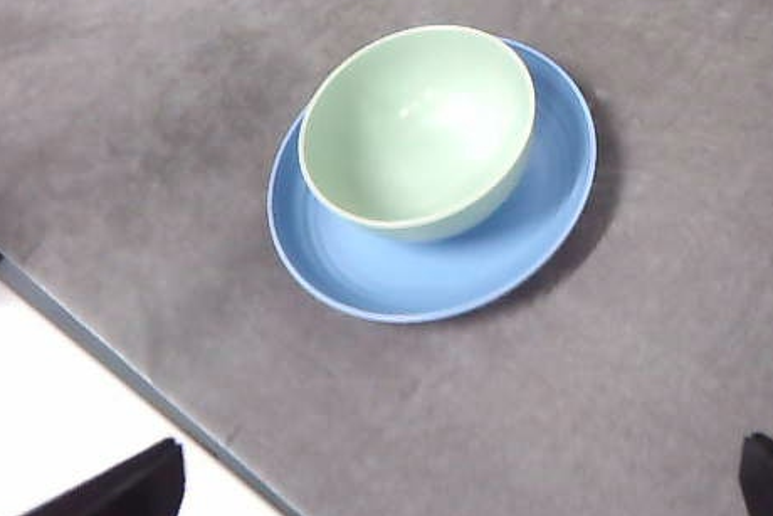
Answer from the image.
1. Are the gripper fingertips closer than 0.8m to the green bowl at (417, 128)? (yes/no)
yes
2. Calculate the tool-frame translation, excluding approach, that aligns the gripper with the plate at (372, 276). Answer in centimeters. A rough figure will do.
left 5, down 8
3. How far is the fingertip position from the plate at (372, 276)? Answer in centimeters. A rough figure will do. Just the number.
32
